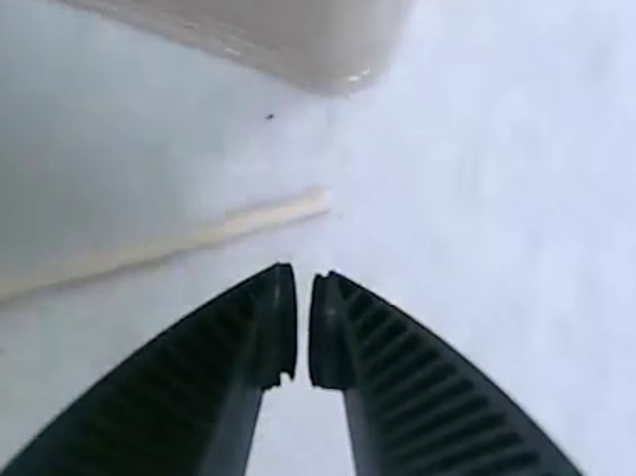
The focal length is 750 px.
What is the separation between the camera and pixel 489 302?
0.197 meters

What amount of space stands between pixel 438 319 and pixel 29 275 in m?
0.106

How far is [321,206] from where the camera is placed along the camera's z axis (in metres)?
0.201

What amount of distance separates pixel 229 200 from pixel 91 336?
0.160ft

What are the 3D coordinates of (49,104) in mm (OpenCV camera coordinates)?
(-74, -37, 211)

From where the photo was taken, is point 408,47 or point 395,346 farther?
point 408,47

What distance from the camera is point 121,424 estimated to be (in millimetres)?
98

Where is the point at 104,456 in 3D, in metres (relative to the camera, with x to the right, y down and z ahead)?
(-0.025, 0.026, 0.092)

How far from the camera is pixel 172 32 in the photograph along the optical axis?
0.696ft

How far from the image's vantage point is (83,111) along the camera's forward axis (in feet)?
0.689

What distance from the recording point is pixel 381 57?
0.209 m

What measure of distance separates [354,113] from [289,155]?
0.022m

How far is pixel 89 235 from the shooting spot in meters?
0.202

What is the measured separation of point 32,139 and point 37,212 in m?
0.021

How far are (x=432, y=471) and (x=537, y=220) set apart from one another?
125 mm

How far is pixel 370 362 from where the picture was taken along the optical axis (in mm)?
113

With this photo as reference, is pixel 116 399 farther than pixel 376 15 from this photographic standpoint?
No

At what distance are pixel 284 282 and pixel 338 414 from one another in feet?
0.217

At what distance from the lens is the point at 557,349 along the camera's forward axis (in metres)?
0.194

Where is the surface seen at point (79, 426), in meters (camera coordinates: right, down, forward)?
(-0.030, 0.023, 0.097)
